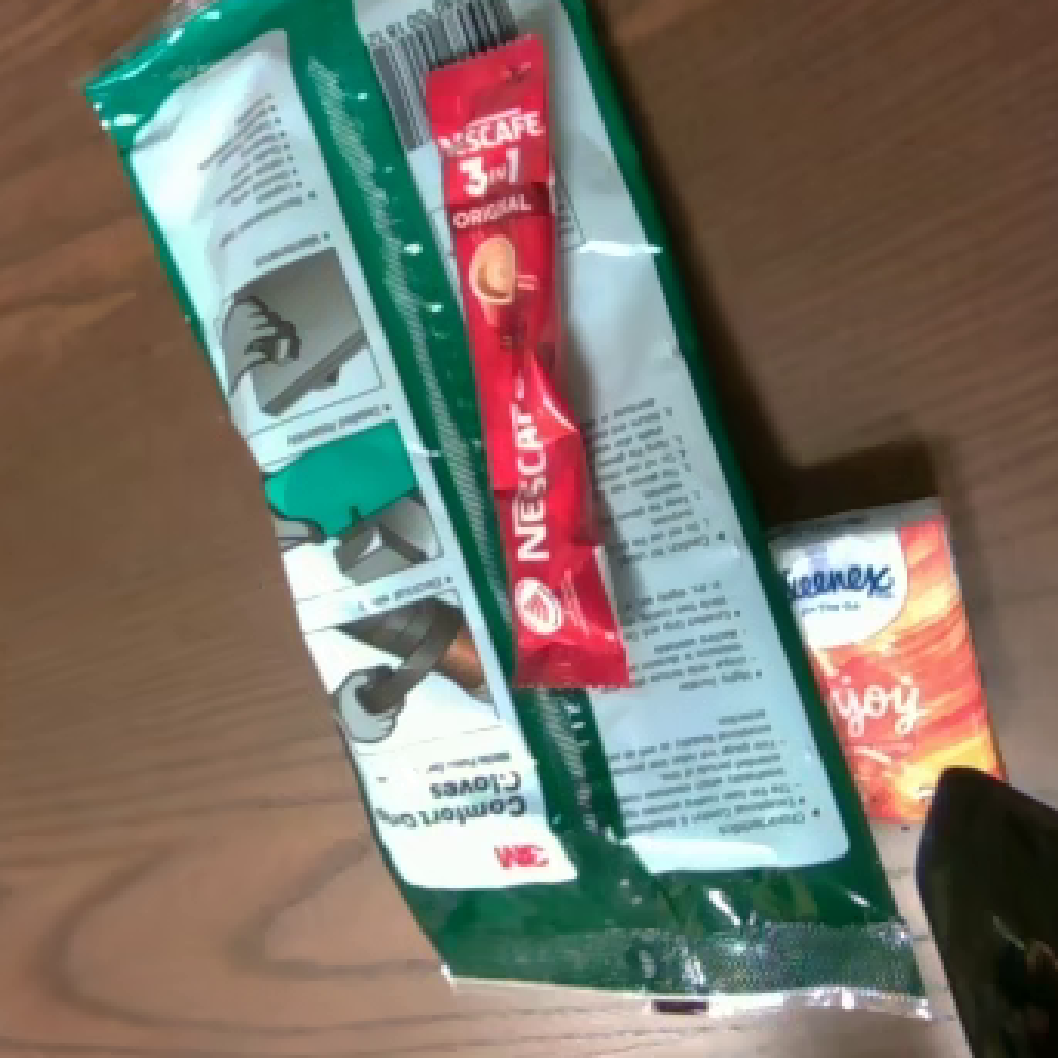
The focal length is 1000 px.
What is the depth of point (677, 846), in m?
0.246
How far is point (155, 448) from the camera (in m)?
0.322
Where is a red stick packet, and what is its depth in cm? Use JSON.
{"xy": [485, 90], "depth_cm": 23.4}
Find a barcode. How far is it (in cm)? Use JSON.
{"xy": [464, 26], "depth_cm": 24.1}
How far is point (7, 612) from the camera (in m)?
0.360
